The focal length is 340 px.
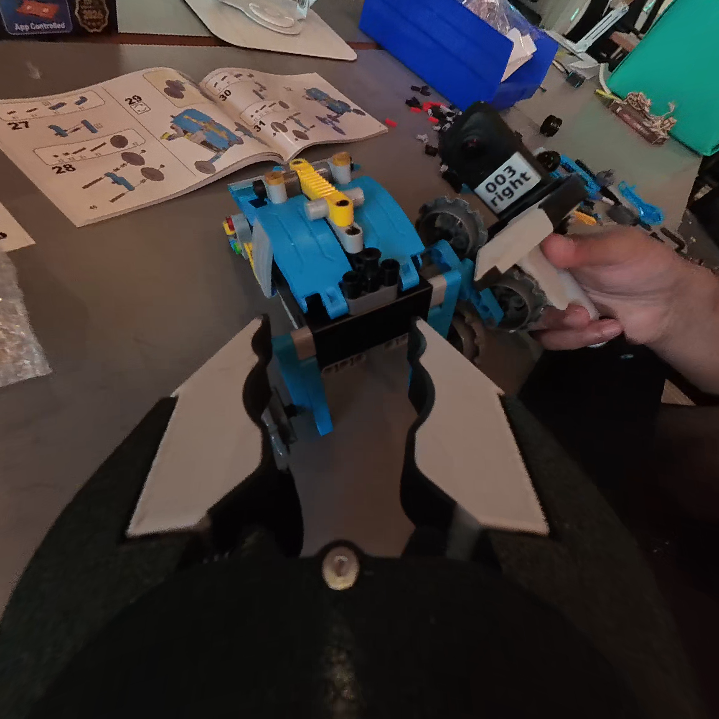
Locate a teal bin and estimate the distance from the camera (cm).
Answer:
[682,79], 102.5 cm

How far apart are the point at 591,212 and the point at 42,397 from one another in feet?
2.17

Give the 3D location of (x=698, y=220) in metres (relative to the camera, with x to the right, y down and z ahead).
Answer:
(1.125, -0.466, 1.161)

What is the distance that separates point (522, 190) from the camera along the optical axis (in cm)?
26.8

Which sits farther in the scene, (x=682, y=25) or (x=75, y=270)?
(x=682, y=25)

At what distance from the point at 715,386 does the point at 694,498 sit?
0.11m

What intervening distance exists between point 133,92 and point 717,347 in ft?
1.69

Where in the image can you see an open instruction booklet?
(170, 131)

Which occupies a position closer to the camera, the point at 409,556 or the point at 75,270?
the point at 409,556

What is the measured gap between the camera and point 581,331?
0.24 meters

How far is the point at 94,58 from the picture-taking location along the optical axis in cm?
28.6

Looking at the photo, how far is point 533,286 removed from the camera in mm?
178

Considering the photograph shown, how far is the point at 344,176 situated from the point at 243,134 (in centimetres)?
19.9

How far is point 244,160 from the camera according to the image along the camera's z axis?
10.68 inches

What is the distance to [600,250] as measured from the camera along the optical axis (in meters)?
0.22

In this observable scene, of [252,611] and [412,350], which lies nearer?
[252,611]

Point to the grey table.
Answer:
(117, 339)

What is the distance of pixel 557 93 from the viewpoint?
2.781 ft

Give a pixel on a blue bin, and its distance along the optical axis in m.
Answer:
(443, 35), 0.504 m

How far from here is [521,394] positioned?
0.905ft

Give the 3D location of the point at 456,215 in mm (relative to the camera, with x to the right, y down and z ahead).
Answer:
(48, -73, 170)
